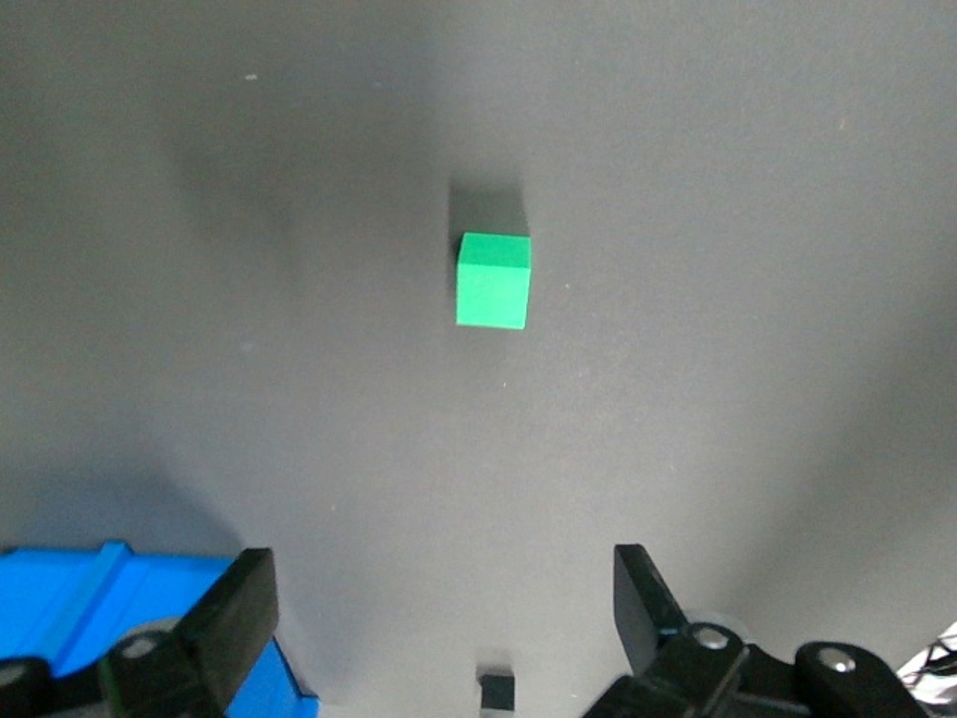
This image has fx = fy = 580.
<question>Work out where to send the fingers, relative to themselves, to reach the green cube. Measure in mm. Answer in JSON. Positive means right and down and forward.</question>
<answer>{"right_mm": 15, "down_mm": -102, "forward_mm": 122}</answer>
